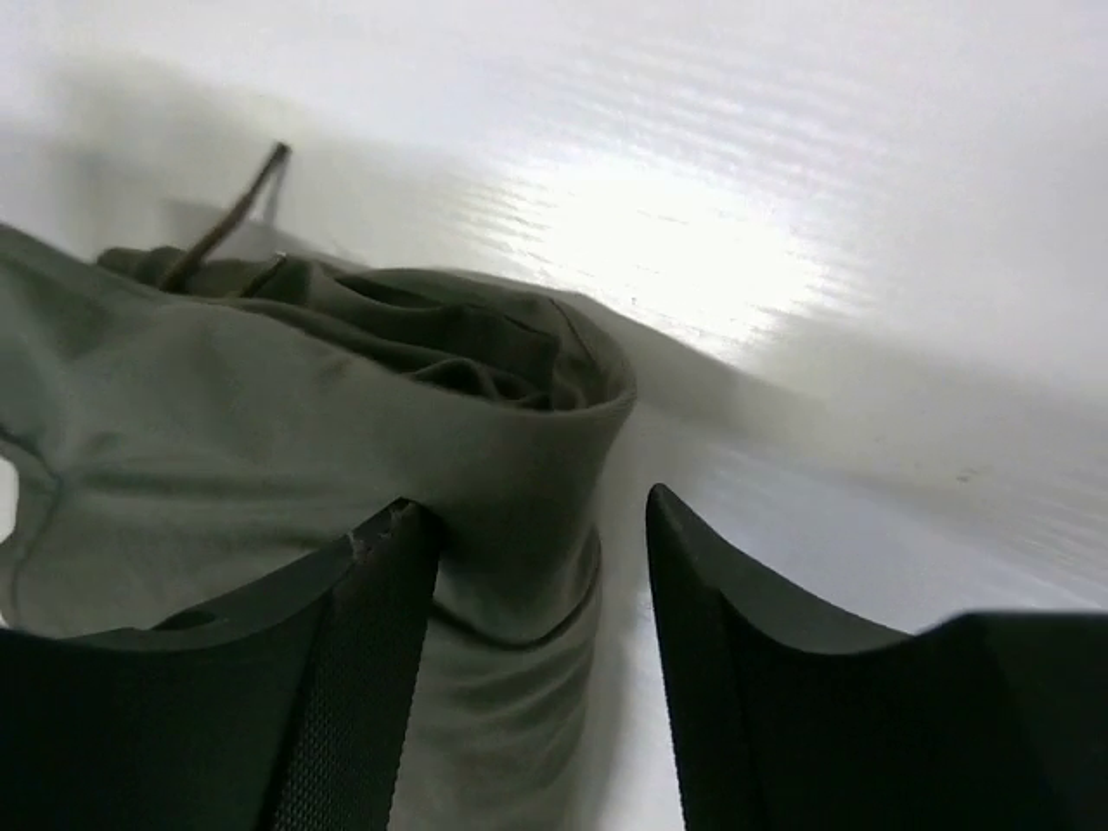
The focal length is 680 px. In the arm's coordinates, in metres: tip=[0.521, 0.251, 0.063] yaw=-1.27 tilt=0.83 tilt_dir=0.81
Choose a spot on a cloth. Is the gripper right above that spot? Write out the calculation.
Cloth: at (201, 433)
Going straight down, the gripper lands at: (537, 503)
Gap right in the picture ≈ -0.093 m
Gap up in the picture ≈ 0.009 m
Picture right, in the arm's axes = (cos(yaw), sin(yaw)) = (cos(-1.27), sin(-1.27)) = (0.296, -0.955)
Picture up, in the arm's axes = (-sin(yaw), cos(yaw)) = (0.955, 0.296)
Move = gap right × picture right + gap up × picture up = -0.093 × (0.296, -0.955) + 0.009 × (0.955, 0.296) = (-0.019, 0.091) m
Target = tip + move = (0.521, 0.251) + (-0.019, 0.091) = (0.502, 0.342) m
Distance to move = √((-0.019)² + 0.091²) = 0.093 m
Lined up (within 0.02 m)? 0.093 ≥ 0.02, so no
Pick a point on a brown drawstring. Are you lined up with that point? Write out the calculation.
Brown drawstring: at (186, 264)
Going straight down, the gripper lands at: (537, 503)
Gap right in the picture ≈ -0.138 m
Gap up in the picture ≈ 0.054 m
Picture right, in the arm's axes = (cos(yaw), sin(yaw)) = (cos(-1.27), sin(-1.27)) = (0.296, -0.955)
Picture up, in the arm's axes = (-sin(yaw), cos(yaw)) = (0.955, 0.296)
Move = gap right × picture right + gap up × picture up = -0.138 × (0.296, -0.955) + 0.054 × (0.955, 0.296) = (0.011, 0.148) m
Target = tip + move = (0.521, 0.251) + (0.011, 0.148) = (0.532, 0.399) m
Distance to move = √(0.011² + 0.148²) = 0.148 m
Lined up (within 0.02 m)? 0.148 ≥ 0.02, so no
